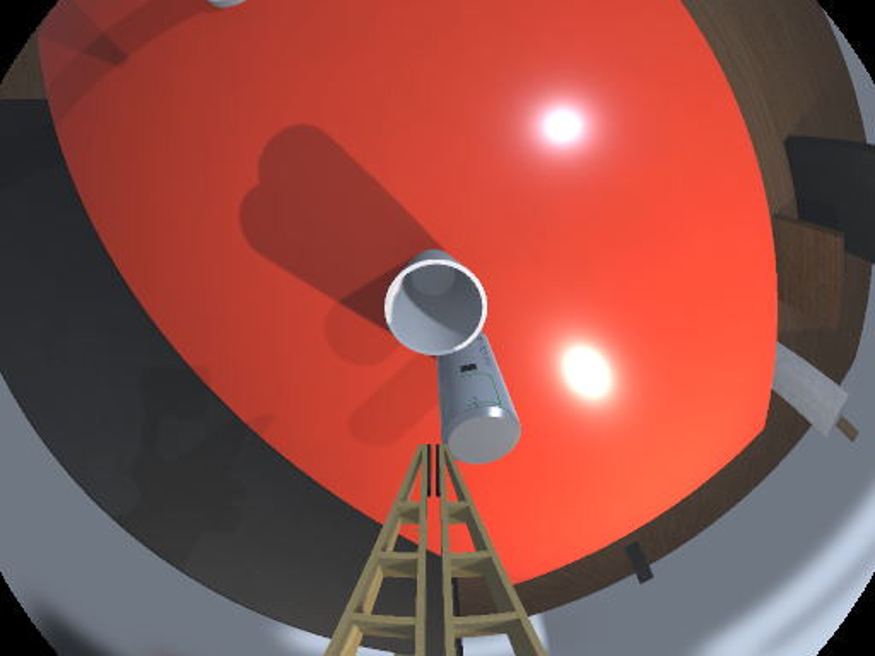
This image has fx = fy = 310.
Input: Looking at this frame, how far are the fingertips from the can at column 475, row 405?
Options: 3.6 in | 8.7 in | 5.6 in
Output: 3.6 in
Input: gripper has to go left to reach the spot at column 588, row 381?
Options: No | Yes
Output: No
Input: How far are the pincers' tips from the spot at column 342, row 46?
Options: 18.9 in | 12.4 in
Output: 12.4 in
